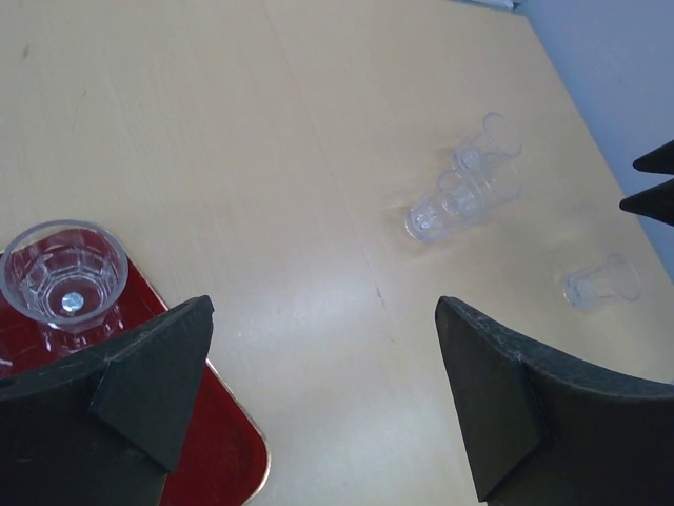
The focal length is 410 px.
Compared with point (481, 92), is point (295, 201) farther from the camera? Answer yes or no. no
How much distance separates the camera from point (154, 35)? 40.1 cm
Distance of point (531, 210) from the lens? 58.9 cm
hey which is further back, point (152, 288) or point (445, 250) point (445, 250)
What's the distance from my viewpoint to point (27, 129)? 32.0 cm
